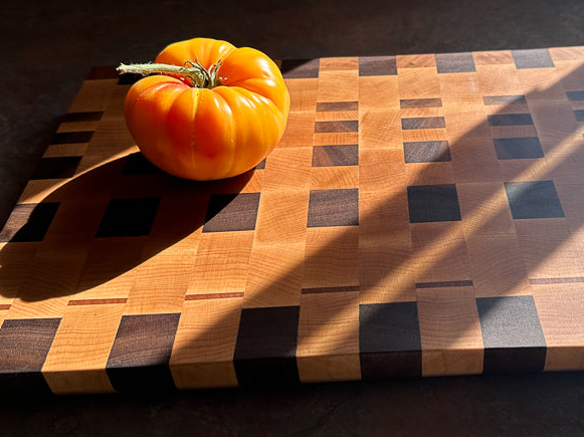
For the ribbed heirloom tomato seen at (207, 108), the width is four inches.
